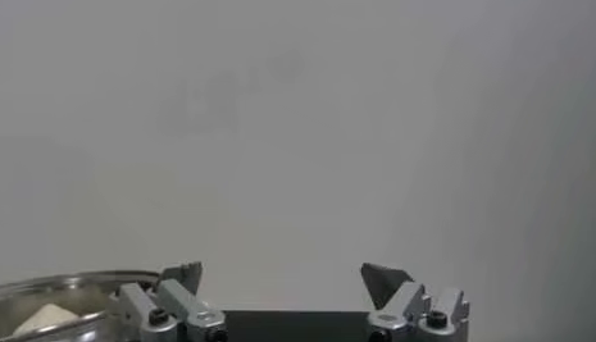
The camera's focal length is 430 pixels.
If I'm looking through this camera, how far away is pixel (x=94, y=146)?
About 50.8 centimeters.

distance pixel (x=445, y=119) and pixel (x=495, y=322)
About 29.9 centimeters.

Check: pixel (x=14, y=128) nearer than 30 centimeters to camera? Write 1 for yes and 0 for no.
0

